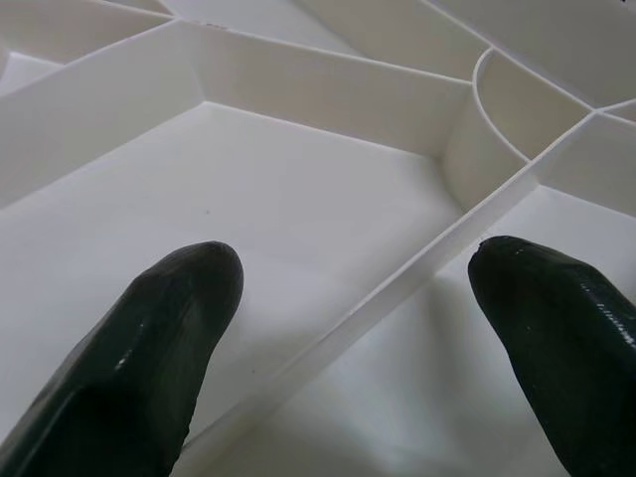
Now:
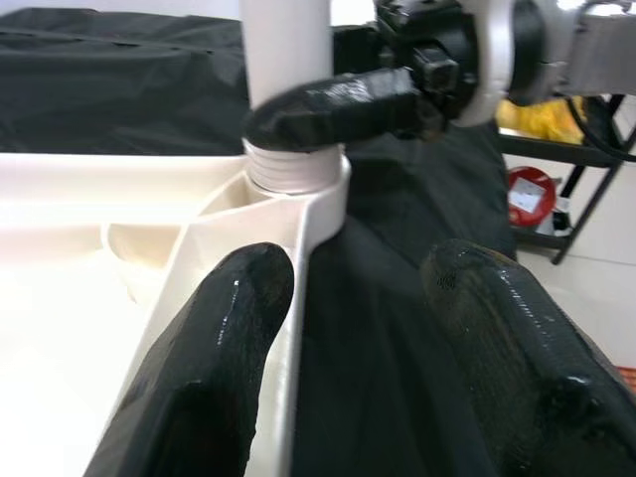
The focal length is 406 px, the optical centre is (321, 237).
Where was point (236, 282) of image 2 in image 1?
on the gripper
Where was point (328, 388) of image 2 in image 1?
out of view
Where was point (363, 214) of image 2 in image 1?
out of view
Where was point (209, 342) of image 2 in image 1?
on the gripper
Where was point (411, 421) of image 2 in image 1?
out of view
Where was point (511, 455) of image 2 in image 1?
on the gripper
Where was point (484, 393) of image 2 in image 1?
on the gripper
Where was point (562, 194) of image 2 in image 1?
out of view
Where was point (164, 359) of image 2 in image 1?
on the gripper
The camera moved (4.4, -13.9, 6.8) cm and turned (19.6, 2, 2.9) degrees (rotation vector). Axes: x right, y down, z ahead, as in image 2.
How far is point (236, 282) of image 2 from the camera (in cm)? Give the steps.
In image 1: it moves with the camera, so can't triangulate
Depth by eye ≈ 7.5 cm
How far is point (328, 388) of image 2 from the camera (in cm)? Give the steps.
In image 1: out of view, so can't triangulate
Depth by eye ≈ 16.6 cm
